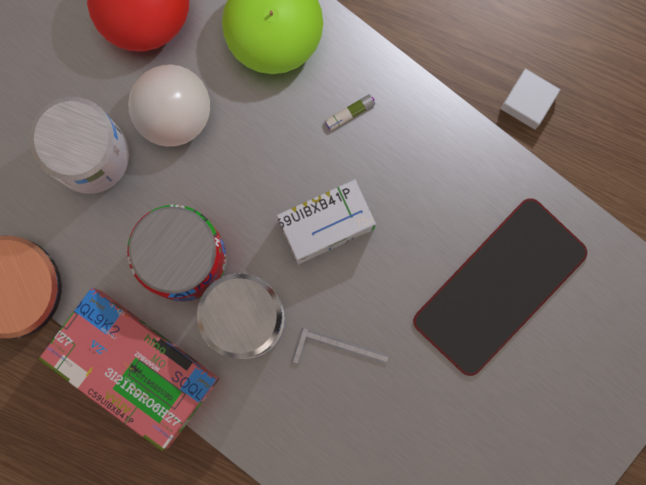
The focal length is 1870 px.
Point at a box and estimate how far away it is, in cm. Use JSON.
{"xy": [129, 369], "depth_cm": 149.0}
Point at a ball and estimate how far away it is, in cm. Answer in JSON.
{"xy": [169, 105], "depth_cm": 151.0}
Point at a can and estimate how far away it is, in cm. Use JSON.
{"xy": [241, 316], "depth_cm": 144.5}
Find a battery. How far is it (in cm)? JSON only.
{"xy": [350, 112], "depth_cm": 156.7}
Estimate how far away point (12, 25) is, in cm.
158.2
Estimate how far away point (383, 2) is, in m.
1.586
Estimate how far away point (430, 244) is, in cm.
157.0
